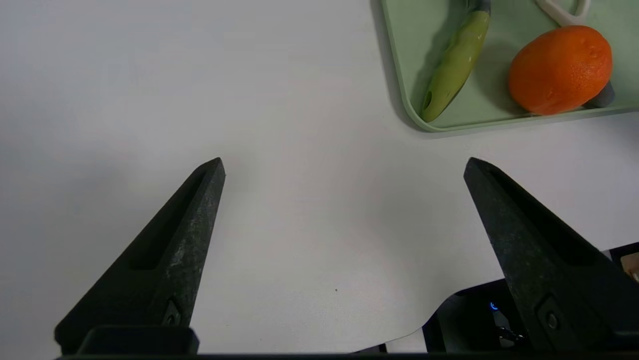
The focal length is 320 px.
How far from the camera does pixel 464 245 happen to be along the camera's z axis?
0.294 metres

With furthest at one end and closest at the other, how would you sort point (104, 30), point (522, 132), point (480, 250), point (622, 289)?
point (522, 132), point (480, 250), point (104, 30), point (622, 289)

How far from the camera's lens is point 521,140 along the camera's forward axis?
1.058 feet

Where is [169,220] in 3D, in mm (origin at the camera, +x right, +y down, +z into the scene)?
(-41, 12, 91)

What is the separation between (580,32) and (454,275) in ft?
0.761

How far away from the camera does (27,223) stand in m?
0.224

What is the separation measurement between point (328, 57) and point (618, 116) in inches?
13.12

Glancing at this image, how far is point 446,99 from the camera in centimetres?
28.0

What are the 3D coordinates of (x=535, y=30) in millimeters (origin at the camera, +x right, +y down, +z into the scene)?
(237, -159, 344)

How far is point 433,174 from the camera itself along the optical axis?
0.972ft

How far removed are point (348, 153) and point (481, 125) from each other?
0.438ft

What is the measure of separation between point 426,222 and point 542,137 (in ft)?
0.529

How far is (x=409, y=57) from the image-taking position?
11.97 inches

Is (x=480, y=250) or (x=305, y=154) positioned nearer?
(x=305, y=154)

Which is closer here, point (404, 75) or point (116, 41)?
point (116, 41)

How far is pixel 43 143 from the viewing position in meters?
0.232

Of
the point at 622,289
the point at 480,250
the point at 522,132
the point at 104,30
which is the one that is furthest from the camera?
the point at 522,132

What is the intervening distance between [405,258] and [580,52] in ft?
0.733

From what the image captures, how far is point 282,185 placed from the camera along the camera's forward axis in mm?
265

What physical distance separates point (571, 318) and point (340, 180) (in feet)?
0.689

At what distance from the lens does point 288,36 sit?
283 millimetres

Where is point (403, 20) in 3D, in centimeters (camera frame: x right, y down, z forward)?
(8.4, -15.1, 30.9)

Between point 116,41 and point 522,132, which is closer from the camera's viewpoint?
point 116,41
